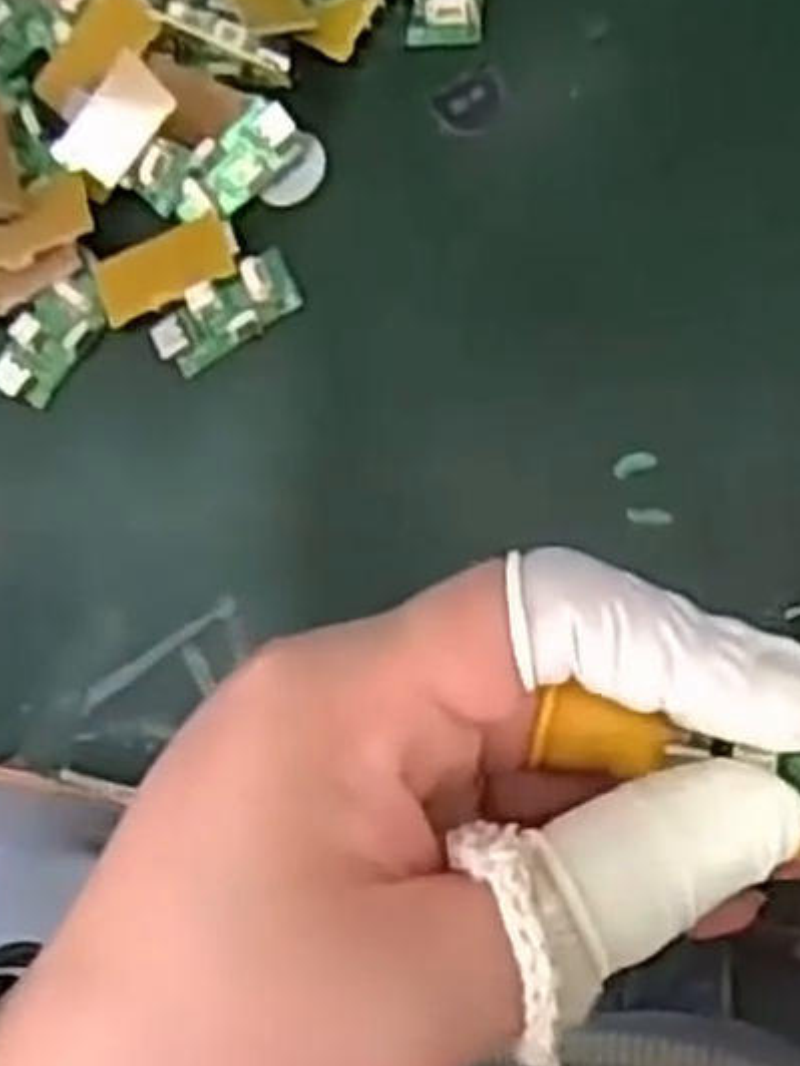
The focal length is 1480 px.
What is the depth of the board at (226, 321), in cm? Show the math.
Opposite edges: (160, 359), (289, 270)
Physical span: about 3.3 cm
Span in pixels = sqrt((289 - 160)^2 + (359 - 270)^2) = 157 px
Depth = focal length * physical span / span in pixels = 1480 * 3.3 / 157 = 31.1 cm
